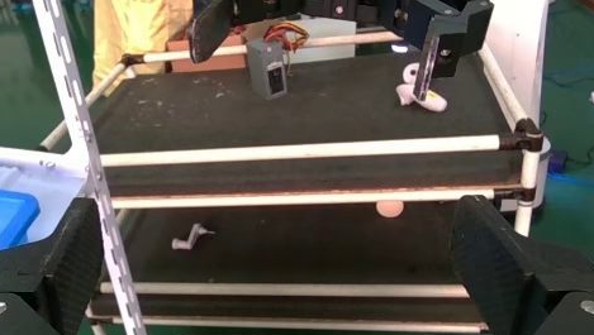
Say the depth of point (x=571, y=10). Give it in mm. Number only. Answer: 4723
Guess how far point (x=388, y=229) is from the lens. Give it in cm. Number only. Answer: 168.2
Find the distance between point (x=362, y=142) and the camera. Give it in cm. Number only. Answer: 118.9
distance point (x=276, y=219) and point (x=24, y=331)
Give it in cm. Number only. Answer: 166.2
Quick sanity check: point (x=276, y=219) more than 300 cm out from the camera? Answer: no
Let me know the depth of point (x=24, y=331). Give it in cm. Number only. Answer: 9.3
